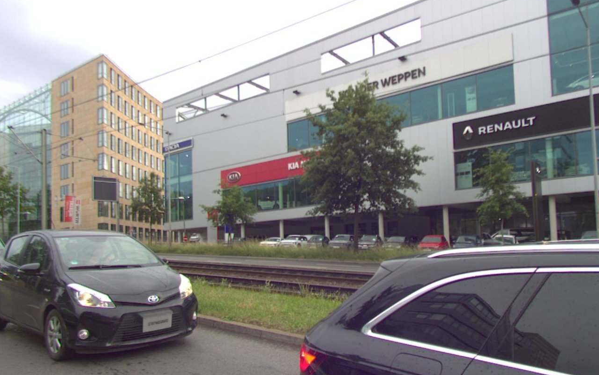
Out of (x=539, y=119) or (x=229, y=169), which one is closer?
(x=539, y=119)

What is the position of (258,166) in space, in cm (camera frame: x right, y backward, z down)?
(-431, -5054, -215)

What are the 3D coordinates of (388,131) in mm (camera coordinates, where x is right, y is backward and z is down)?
(5687, -29806, -3425)

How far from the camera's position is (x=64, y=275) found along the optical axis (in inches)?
220

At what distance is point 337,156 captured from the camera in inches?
1229

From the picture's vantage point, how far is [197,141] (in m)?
58.2

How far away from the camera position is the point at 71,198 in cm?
7750

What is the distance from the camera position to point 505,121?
111ft

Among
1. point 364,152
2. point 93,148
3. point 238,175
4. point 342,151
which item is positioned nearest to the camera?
point 364,152

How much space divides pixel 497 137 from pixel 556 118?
3995mm

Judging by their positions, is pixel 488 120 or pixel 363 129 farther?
pixel 488 120

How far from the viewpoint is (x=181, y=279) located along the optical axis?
20.4ft

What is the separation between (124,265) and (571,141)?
106 feet

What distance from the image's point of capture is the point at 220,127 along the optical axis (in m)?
55.6

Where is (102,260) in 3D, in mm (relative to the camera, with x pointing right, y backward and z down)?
(-2973, -7160, 1079)

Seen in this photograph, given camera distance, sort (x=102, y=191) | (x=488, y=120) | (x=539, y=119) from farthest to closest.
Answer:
(x=102, y=191) > (x=488, y=120) > (x=539, y=119)

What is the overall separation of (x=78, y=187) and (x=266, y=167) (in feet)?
135

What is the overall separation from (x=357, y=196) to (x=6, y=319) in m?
25.2

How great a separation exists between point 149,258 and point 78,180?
76.8 m

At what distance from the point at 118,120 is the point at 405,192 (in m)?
59.4

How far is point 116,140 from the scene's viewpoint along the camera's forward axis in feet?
254

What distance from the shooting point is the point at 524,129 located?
32831mm

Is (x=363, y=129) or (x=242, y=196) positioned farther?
(x=242, y=196)
